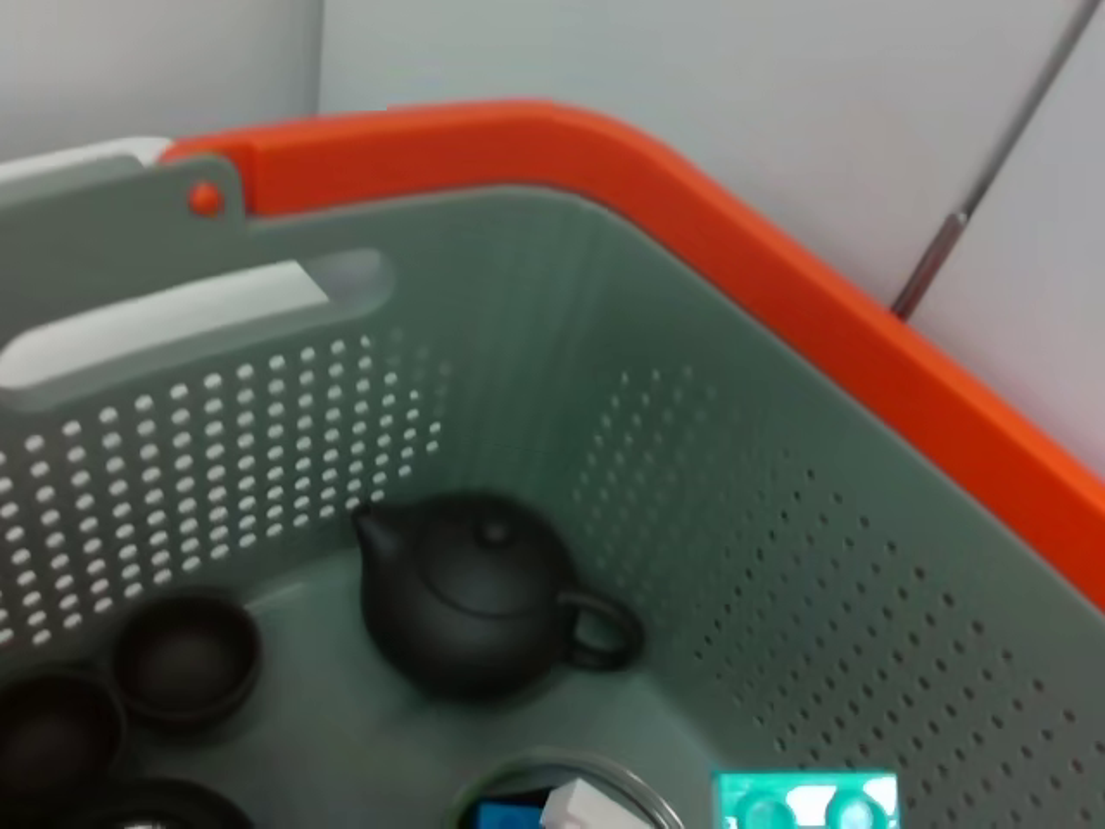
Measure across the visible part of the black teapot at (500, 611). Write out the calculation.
Real span ≈ 7.2 cm
Edge pixels: (488, 496), (510, 693)
Apparent span = sqrt((510 - 488)^2 + (693 - 496)^2) = 198 px
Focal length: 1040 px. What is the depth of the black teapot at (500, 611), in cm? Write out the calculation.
Distance = focal length * real span / apparent span = 1040 * 7.2 / 198 = 37.8 cm
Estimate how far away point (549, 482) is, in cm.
40.9
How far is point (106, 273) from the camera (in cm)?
26.6
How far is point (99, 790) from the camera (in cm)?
30.9
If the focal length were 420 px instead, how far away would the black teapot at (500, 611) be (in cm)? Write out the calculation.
Distance = focal length * real span / apparent span = 420 * 7.2 / 198 = 15.3 cm
